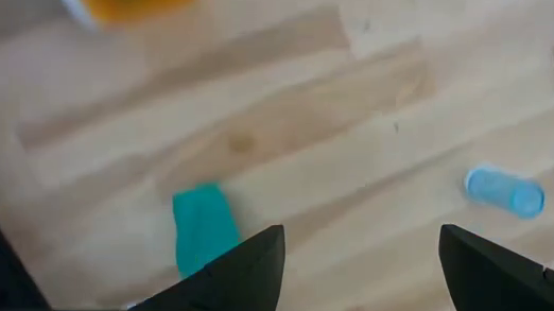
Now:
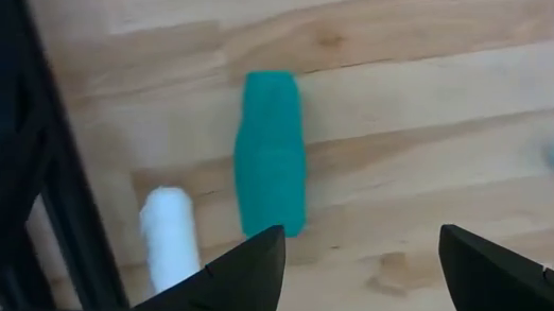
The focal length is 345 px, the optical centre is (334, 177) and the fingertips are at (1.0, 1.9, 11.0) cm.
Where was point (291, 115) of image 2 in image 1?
[220, 221]
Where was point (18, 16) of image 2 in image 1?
out of view
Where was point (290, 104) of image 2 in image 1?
[218, 211]
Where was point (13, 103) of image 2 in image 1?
out of view
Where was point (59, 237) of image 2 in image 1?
out of view
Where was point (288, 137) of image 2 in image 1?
[222, 241]
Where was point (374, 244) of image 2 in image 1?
[333, 304]
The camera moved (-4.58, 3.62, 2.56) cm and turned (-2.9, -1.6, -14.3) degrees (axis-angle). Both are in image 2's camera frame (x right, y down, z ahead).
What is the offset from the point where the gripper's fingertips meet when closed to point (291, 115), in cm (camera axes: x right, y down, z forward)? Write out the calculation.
In image 1: (220, 221)
Lens distortion: small
Corrected for the turn = (220, 221) rotated by (2.9, 1.6, 14.3) degrees = (226, 175)
Disparity in x = 226 − 291 = -65 px
Pixels from centre = 226 − 334 = -108 px
Depth = (focal length × move right − pixels from centre × move ahead) / disparity = (345 × (-4.58) − (-108) × 2.56) / (-65) = (-1580.1 − (-276.48)) / (-65) = -1303.62 / (-65) = 20.1 cm
Right of the camera = (x − centre x) × depth / focal length = (291 − 334) × 20.1 / 345 = -2.5 cm
Down from the camera = (y − centre y) × depth / focal length = (115 − 177) × 20.1 / 345 = -3.6 cm
From the fingertips = (right, down, depth) − fingertips = (-2.5, -3.6, 20.1) − (1.0, 1.9, 11.0) = (-3.5, -5.5, 9.1) cm
Is that point where the fingertips would close? no
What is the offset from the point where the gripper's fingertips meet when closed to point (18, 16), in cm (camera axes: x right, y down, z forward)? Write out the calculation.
In image 1: out of view, so can't triangulate
Estimated depth ≈ 20.4 cm
Right of the camera ≈ -18.9 cm
Down from the camera ≈ -9.6 cm
From the fingertips = (right, down, depth) − fingertips = (-18.9, -9.6, 20.4) − (1.0, 1.9, 11.0) = (-19.9, -11.5, 9.4) cm
Is that point where the fingertips would close? no
